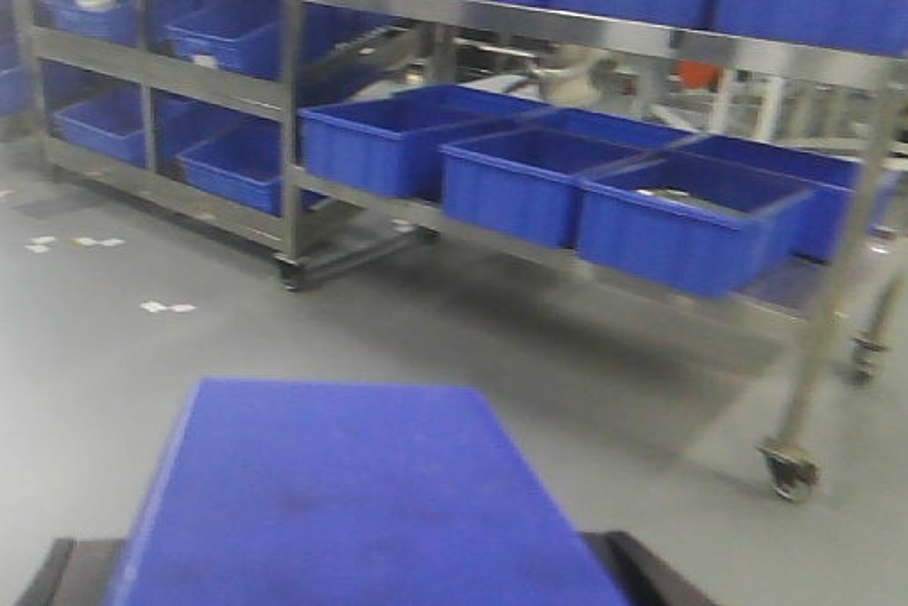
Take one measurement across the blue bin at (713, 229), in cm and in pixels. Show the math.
True span: about 45.8 cm
Opposite edges: (584, 198), (788, 247)
Apparent span = sqrt((788 - 584)^2 + (247 - 198)^2) = 210 px
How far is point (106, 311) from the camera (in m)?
2.509
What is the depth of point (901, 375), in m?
2.177
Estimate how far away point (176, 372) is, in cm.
222.4
